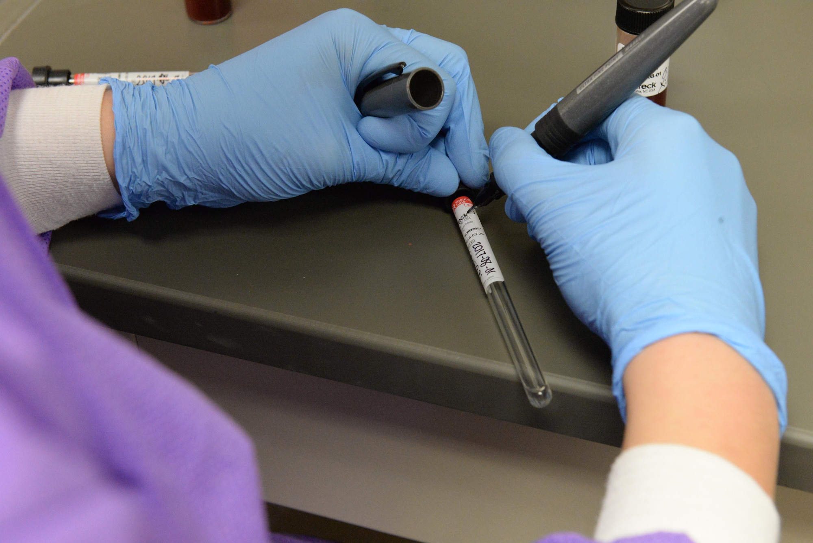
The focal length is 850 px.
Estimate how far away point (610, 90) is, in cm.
32.7
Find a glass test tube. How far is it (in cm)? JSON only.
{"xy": [501, 303], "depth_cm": 33.5}
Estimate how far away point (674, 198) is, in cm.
31.3
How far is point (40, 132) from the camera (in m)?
0.367
